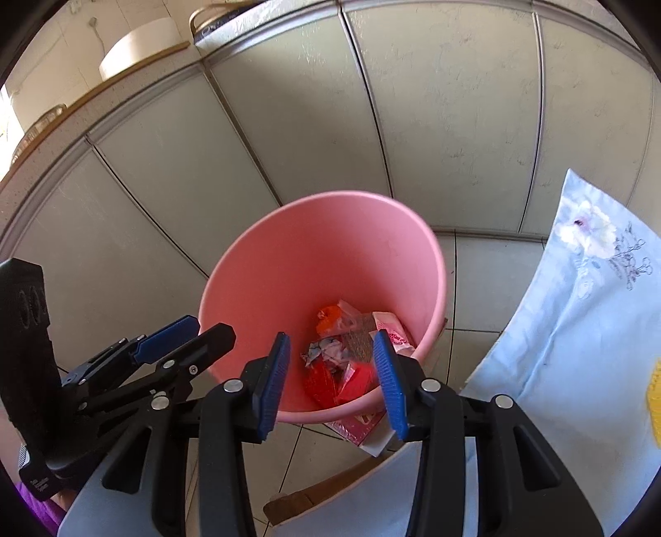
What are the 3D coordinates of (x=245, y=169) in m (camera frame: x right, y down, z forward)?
(-0.254, -0.302, 0.666)

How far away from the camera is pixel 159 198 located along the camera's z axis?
42.9 centimetres

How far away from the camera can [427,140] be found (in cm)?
50.9

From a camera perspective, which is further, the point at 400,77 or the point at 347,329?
the point at 400,77

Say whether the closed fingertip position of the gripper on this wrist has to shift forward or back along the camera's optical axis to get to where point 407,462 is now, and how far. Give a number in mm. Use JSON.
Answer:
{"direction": "back", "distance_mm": 22}

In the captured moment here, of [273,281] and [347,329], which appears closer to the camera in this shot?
[273,281]

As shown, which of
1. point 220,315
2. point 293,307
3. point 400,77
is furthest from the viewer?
point 400,77

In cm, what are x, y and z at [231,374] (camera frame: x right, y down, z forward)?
(-8.5, 8.6, 19.1)

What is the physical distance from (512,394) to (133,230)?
1.938 feet

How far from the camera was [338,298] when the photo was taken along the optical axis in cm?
37.9

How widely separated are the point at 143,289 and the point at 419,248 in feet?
1.662

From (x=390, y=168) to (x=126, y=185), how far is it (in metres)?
0.617

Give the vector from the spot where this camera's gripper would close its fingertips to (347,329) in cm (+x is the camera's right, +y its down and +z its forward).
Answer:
(2.1, 4.6, 23.8)

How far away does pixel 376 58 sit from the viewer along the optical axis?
37.6 cm

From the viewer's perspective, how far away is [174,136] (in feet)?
1.409

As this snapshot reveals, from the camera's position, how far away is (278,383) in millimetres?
92

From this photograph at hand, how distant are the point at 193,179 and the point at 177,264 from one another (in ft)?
0.669

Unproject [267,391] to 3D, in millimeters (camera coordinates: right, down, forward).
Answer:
(-22, 40, 78)

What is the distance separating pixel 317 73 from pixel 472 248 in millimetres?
666

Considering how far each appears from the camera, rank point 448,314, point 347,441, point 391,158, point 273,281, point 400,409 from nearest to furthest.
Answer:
point 400,409, point 273,281, point 347,441, point 391,158, point 448,314

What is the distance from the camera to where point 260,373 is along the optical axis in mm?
87

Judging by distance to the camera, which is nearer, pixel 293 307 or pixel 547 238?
pixel 293 307

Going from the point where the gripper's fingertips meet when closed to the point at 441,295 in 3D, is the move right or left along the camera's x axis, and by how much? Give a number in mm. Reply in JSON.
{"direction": "right", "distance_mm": 72}

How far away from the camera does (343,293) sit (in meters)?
0.372

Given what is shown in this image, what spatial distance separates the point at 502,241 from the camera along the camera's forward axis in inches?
27.21

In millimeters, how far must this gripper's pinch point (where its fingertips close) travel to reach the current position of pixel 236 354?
145

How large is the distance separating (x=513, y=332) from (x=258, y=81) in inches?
26.86
